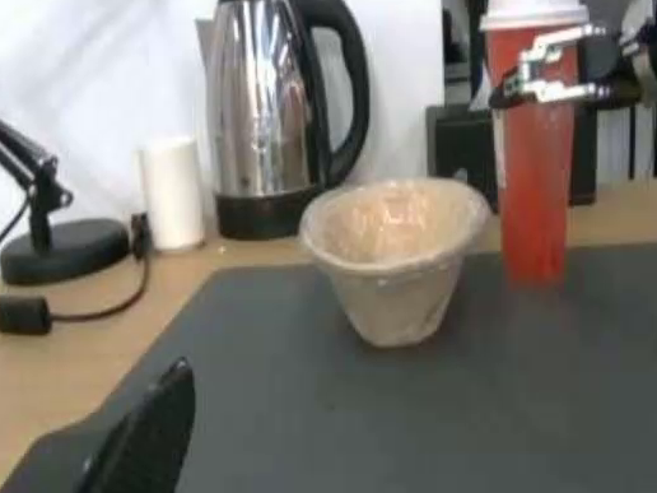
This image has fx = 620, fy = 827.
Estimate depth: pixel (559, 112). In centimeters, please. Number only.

50.8

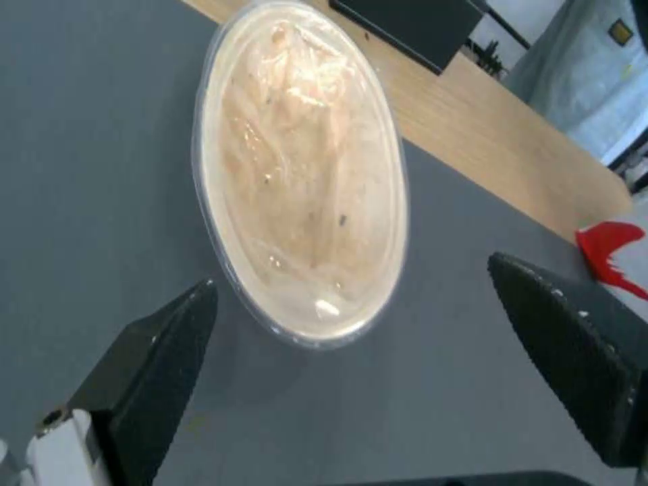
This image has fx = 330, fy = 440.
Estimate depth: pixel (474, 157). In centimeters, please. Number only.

47.1

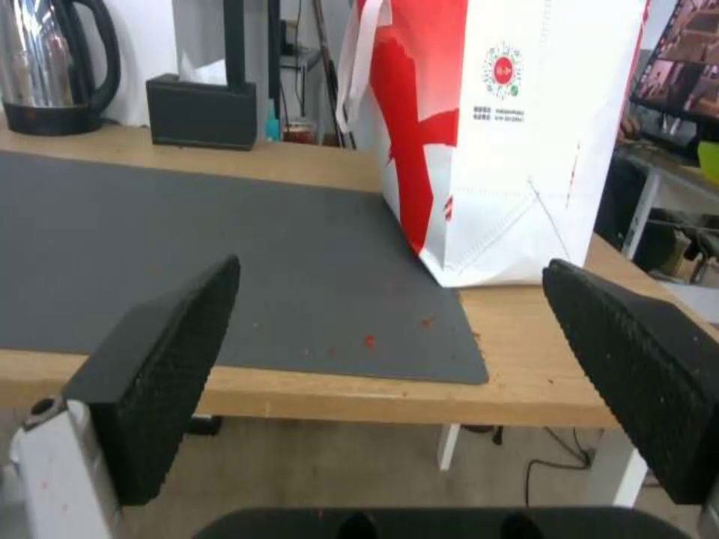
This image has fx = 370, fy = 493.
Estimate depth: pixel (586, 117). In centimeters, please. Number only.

39.7

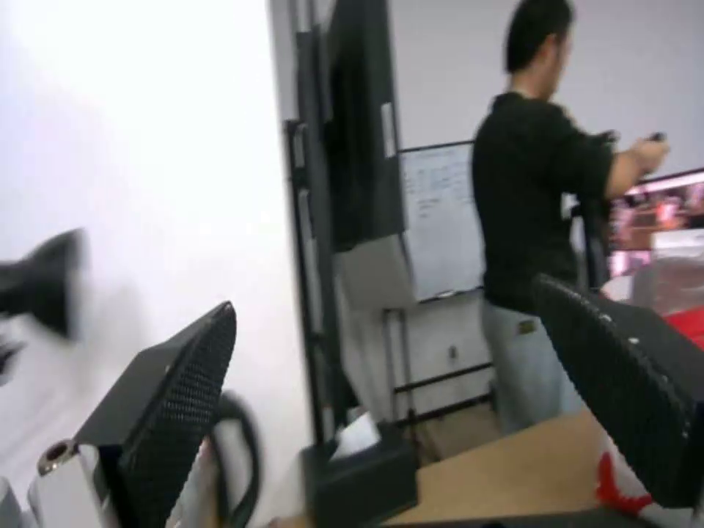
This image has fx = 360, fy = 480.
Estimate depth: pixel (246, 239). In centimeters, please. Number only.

66.2

